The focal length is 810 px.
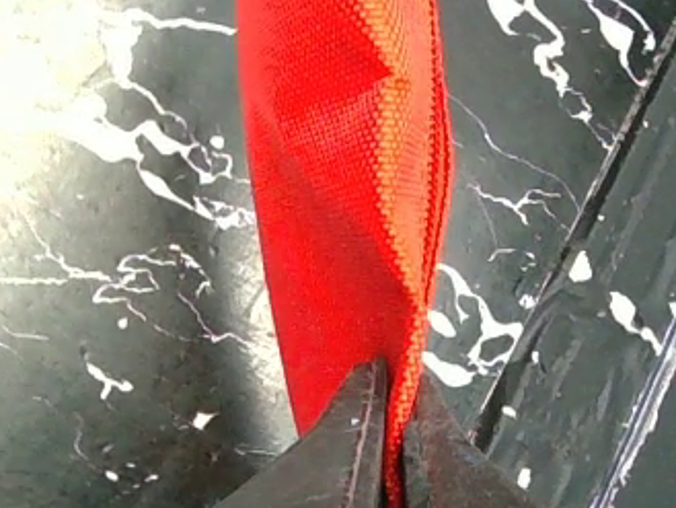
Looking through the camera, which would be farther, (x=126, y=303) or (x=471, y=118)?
(x=471, y=118)

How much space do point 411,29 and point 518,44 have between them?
247 millimetres

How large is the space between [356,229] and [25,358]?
0.587 ft

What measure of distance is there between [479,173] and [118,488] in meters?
0.18

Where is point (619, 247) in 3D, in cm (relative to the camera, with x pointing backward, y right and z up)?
(-35.7, 12.8, 0.3)

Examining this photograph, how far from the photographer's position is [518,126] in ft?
1.12

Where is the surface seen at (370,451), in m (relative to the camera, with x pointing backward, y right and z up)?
(-0.102, 0.004, -0.025)

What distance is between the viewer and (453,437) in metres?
0.11

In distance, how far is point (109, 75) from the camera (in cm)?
28.4

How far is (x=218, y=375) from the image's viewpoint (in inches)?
11.27

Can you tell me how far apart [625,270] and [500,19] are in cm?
12.4

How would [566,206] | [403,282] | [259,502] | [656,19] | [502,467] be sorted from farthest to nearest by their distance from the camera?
[656,19] > [566,206] > [502,467] > [403,282] > [259,502]

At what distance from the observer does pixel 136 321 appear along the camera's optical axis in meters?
0.28

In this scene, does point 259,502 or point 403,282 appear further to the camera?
point 403,282

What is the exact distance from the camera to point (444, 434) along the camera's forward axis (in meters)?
0.11

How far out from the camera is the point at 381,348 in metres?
0.13

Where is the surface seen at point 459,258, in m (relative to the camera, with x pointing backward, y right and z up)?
(-0.326, 0.050, -0.002)

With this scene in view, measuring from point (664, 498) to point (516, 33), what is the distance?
0.717 ft

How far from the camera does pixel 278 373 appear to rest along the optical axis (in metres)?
0.29

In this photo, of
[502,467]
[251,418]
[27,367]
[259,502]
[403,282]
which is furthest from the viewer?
[502,467]

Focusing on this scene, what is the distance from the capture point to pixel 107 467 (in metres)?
0.27

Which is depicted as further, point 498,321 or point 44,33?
point 498,321

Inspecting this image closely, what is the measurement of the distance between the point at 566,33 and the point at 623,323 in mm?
133
